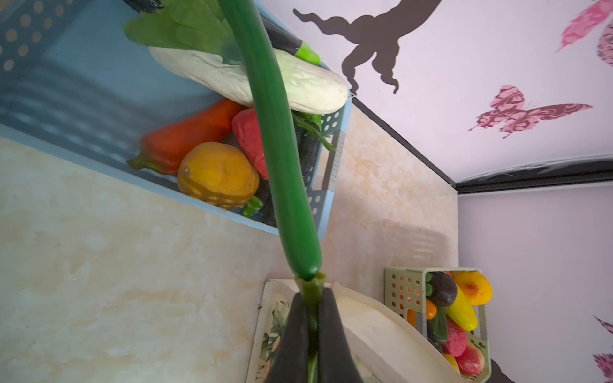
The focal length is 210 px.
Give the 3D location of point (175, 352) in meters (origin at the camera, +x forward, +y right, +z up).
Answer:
(0.214, -0.136, -0.160)

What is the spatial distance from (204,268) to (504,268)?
77.4 centimetres

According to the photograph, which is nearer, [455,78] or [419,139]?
[455,78]

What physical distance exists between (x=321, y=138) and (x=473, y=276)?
1.605ft

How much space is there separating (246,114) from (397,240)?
0.398m

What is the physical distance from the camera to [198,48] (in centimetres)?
17.9

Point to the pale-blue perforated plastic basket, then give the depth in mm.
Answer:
(328,205), 253 mm

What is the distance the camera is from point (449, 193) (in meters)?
0.666

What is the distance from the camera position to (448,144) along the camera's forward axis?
23.07 inches

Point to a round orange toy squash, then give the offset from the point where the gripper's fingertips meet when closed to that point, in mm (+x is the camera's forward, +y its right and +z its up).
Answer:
(215, 172), offset (96, -83, 59)

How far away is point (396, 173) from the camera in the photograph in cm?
50.1

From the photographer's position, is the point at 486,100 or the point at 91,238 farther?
the point at 486,100

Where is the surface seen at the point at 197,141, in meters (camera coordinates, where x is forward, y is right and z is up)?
(0.216, -0.114, 0.038)

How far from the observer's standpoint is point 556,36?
31.7cm

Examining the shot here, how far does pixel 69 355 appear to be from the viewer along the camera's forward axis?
0.570ft

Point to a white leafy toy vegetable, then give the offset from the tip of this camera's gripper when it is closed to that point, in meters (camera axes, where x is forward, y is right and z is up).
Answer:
(199,76), offset (0.124, -0.113, 0.152)

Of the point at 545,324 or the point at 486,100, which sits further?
the point at 545,324

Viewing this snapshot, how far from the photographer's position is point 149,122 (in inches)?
8.75

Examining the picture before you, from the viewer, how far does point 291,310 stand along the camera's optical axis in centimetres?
8.0

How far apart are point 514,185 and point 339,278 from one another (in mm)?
647
